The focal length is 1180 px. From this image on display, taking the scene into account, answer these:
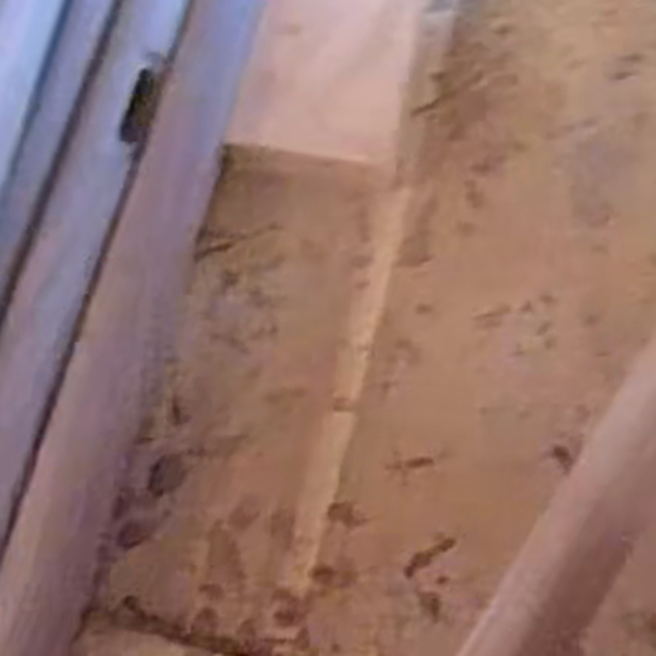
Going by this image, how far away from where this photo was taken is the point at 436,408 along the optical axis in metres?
0.60

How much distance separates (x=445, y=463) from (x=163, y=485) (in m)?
0.14

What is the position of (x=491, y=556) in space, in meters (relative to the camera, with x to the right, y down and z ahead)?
(0.078, 0.109, 0.566)

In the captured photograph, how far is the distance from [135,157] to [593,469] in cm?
29.2

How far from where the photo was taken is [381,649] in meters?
0.56

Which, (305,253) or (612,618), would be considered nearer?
(612,618)

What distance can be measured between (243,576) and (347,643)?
6.0 cm

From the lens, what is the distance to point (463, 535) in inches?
22.60

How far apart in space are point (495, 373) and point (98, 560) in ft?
0.70

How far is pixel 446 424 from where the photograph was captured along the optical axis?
1.960 ft

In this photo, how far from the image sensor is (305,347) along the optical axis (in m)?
0.62

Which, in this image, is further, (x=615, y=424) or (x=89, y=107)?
(x=89, y=107)

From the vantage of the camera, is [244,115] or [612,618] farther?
[244,115]

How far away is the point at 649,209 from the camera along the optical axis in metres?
0.63

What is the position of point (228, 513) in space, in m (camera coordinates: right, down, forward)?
(-0.049, 0.091, 0.591)

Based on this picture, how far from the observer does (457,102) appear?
0.66 metres

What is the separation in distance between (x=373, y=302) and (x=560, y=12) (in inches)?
8.43

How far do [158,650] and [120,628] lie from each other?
2.1 centimetres

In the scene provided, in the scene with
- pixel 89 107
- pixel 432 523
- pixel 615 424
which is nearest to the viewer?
pixel 615 424

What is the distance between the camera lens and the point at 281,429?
60.7 centimetres

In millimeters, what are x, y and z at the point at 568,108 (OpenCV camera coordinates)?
(136, -124, 656)

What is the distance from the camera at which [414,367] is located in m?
0.61

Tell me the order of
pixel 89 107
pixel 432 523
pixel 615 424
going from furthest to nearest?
pixel 89 107 → pixel 432 523 → pixel 615 424
